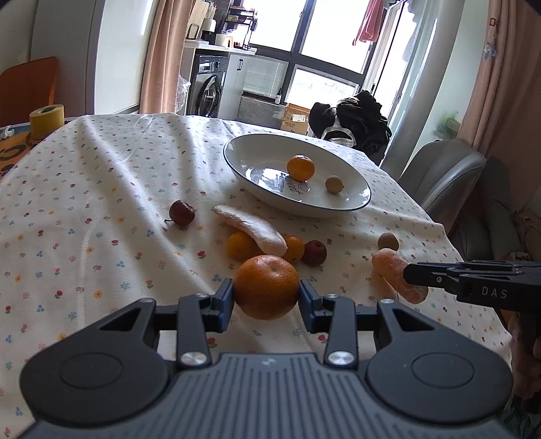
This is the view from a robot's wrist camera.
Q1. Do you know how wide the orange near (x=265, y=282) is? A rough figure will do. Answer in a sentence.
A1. The true width of the orange near (x=265, y=282) is 0.04 m.

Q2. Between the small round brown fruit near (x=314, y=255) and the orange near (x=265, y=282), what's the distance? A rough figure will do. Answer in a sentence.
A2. From the small round brown fruit near (x=314, y=255) to the orange near (x=265, y=282) it is 0.11 m.

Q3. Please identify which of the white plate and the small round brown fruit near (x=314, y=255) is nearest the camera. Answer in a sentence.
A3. In the depth comparison of the white plate and the small round brown fruit near (x=314, y=255), the closer one is the small round brown fruit.

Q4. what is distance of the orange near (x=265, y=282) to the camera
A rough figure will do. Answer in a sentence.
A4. The orange near (x=265, y=282) lies at roughly 0.13 m from the camera.

